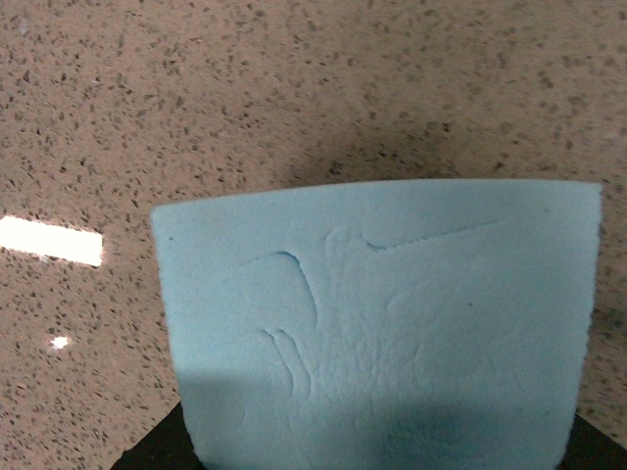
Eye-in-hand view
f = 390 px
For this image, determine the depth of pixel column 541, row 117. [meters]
roughly 0.113 m
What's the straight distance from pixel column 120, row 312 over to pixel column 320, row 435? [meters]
roughly 0.114 m
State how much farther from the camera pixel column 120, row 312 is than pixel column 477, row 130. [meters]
roughly 0.030 m
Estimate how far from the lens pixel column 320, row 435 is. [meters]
roughly 0.060 m
